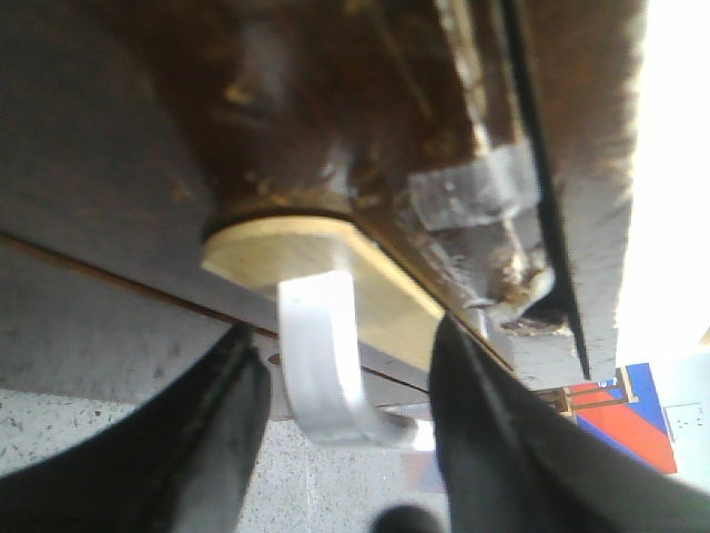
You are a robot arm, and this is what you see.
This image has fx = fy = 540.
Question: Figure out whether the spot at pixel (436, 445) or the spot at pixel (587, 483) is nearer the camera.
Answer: the spot at pixel (587, 483)

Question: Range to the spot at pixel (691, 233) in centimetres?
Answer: approx. 12.2 cm

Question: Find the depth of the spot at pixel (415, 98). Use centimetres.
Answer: approx. 6.5 cm

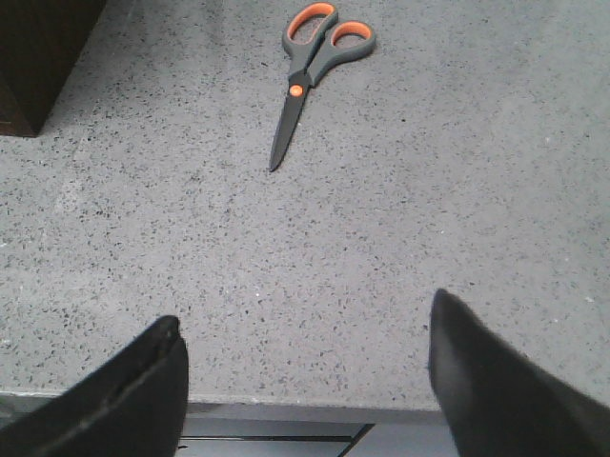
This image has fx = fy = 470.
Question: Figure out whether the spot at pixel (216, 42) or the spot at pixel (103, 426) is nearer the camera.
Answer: the spot at pixel (103, 426)

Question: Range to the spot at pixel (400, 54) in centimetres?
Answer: approx. 41.8 cm

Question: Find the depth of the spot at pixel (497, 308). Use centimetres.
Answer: approx. 28.5 cm

